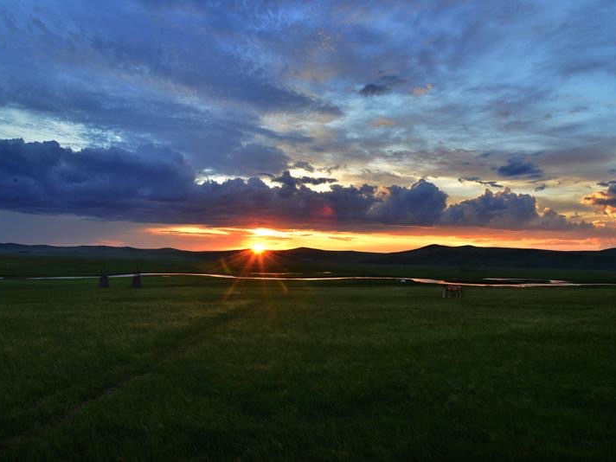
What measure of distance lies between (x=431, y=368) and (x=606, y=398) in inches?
232

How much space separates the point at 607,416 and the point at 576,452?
10.2 feet

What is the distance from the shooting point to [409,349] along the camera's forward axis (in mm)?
21323

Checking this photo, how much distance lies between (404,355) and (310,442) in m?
10.7

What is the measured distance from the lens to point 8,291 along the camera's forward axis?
5530 centimetres

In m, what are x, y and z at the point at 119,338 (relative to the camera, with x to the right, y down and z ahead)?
(-10.48, 6.01, 23.40)

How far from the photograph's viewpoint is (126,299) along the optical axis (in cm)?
4690

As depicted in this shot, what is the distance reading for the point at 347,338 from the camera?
24461mm

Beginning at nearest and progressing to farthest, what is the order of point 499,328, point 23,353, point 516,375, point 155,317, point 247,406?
point 247,406 < point 516,375 < point 23,353 < point 499,328 < point 155,317

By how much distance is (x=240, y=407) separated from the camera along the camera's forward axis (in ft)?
42.2

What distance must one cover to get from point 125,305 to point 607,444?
38.9m

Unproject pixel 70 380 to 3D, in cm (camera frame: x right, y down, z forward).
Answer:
(-898, 565, 1584)

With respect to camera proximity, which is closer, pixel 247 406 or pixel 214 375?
pixel 247 406

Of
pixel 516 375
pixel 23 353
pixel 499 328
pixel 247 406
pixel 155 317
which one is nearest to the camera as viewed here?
pixel 247 406

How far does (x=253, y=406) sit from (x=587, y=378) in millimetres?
11799

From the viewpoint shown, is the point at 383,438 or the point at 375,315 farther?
the point at 375,315

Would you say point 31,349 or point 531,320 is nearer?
point 31,349

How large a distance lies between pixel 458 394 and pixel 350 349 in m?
8.19

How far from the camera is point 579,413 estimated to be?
11921 millimetres

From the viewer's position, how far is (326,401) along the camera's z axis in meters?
13.4

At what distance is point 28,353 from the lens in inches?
784

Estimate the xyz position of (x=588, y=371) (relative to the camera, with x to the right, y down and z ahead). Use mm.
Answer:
(10524, 5289, 16293)

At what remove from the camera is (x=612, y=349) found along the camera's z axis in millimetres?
19765
